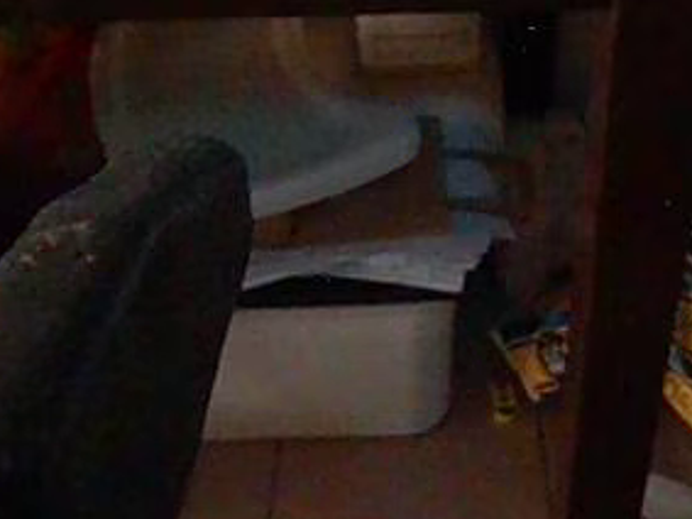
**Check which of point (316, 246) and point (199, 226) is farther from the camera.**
point (316, 246)

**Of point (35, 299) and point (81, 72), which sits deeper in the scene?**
point (81, 72)

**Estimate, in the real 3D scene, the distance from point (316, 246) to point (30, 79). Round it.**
about 14 in

